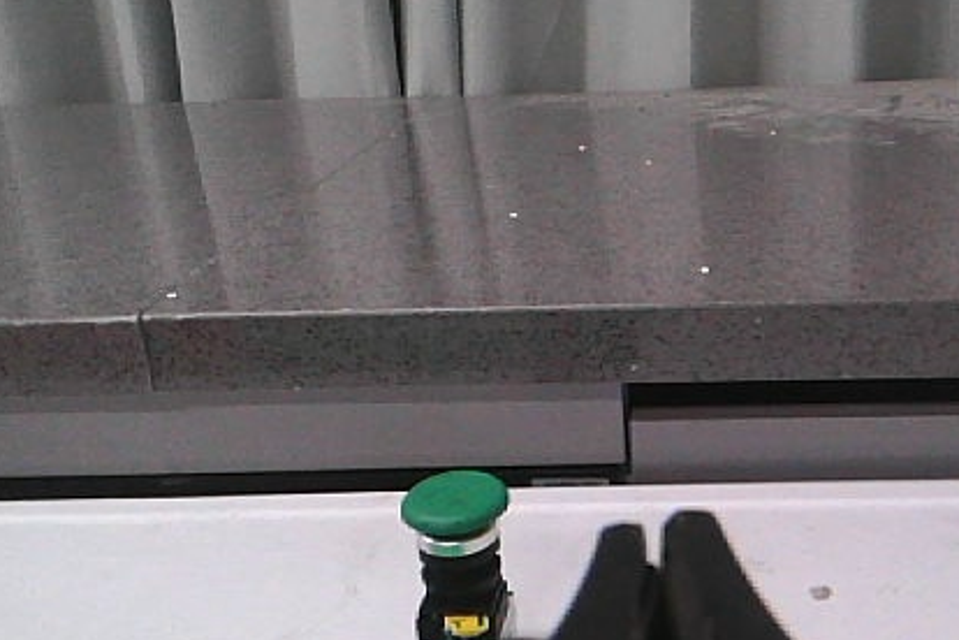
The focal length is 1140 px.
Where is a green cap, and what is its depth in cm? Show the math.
Location: (455, 504)
Opposite edges: (401, 504), (506, 504)
Size in the image = 506 - 401 = 105 px
True size: about 3.8 cm
Depth = focal length * true size / size in the image = 1140 * 3.8 / 105 = 41.3 cm
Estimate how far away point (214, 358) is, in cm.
54.3
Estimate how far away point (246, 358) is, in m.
0.543
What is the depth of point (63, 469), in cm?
58.4
